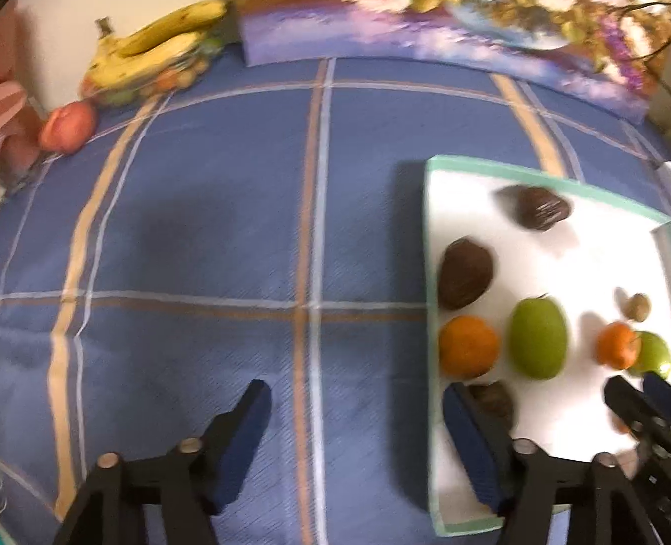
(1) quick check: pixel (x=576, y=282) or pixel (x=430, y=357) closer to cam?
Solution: pixel (x=430, y=357)
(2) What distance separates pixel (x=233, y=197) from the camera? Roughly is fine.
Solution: ~22 cm
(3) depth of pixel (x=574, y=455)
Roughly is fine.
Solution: ~13 cm
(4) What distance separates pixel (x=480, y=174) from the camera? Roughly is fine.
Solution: ~20 cm
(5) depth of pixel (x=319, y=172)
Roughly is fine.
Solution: ~22 cm
